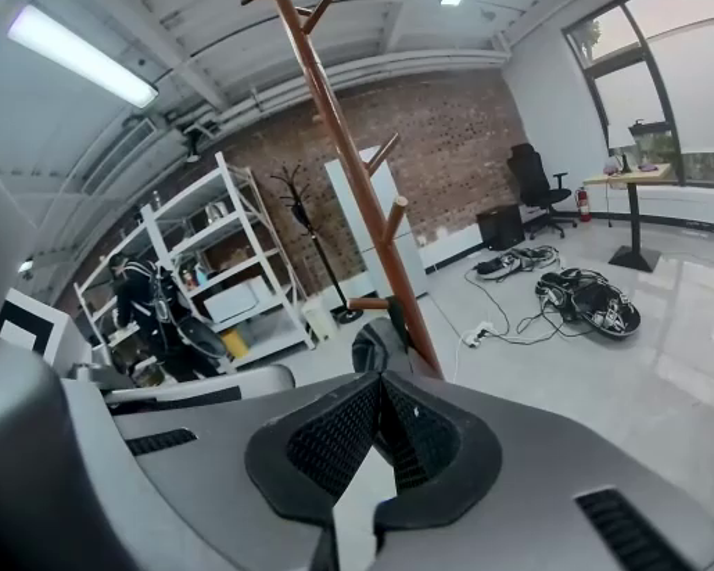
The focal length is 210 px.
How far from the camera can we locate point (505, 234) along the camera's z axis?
203.1 cm

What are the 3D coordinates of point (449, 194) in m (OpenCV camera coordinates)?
(1.120, -1.111, 2.266)

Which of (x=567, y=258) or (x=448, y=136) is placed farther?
(x=448, y=136)

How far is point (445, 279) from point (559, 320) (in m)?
1.274

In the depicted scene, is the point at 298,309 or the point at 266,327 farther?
the point at 266,327

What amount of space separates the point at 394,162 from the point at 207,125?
2075 millimetres

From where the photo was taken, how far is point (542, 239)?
6.108ft

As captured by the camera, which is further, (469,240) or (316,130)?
(469,240)

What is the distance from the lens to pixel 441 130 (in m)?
2.043

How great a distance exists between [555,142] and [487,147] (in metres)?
1.036

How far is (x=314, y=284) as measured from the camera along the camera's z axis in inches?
96.97

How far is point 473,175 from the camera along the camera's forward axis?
2.208m

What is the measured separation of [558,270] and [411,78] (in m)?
2.716

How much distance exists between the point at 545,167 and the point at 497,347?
2.992 m

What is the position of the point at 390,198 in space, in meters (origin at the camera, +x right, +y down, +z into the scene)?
(0.278, -0.747, 1.699)

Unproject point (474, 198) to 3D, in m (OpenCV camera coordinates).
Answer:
(1.487, -1.105, 2.288)

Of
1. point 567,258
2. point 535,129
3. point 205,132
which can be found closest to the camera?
point 567,258

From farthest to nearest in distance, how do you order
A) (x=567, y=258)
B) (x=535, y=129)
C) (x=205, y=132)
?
(x=535, y=129) → (x=205, y=132) → (x=567, y=258)

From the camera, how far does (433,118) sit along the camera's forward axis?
6.557 ft

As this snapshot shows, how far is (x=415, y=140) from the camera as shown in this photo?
81.58 inches

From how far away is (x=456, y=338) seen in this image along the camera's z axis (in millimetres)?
1289

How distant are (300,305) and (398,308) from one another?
1.957 m

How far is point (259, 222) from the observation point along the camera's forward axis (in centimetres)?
217.3
